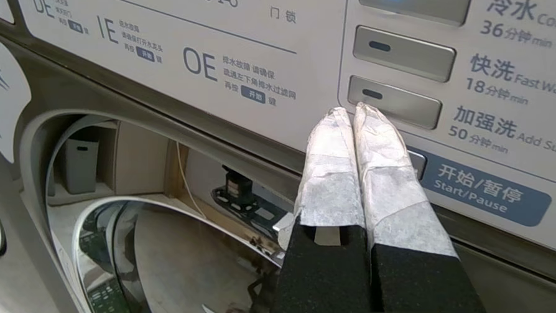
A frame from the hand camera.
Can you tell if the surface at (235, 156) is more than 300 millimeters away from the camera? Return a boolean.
false
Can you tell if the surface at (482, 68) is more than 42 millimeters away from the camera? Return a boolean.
true
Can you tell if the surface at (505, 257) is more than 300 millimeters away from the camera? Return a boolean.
false
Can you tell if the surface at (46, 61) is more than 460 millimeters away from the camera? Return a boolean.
false
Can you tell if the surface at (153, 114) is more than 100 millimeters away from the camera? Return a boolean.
true
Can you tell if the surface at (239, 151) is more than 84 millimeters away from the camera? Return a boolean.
true
